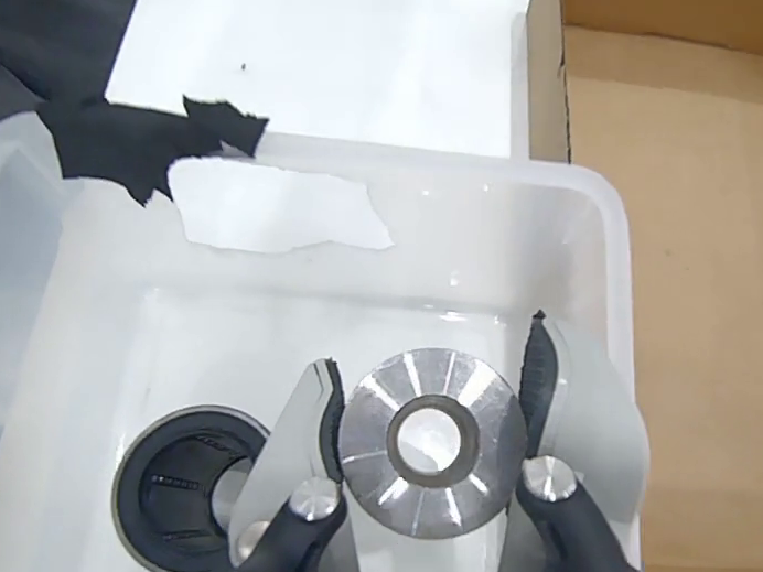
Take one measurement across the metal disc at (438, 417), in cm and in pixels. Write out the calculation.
True size ~ 4.1 cm
Opposite edges: (405, 533), (457, 352)
Size in pixels = sqrt((457 - 405)**2 + (533 - 352)**2) = 188 px
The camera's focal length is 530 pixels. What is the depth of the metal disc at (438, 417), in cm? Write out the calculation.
Depth = focal length * true size / size in pixels = 530 * 4.1 / 188 = 11.6 cm
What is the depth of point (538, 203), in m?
0.18
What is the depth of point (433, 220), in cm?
19.2
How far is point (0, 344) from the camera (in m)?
0.16
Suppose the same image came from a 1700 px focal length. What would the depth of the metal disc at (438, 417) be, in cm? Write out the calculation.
Depth = focal length * true size / size in pixels = 1700 * 4.1 / 188 = 37.1 cm
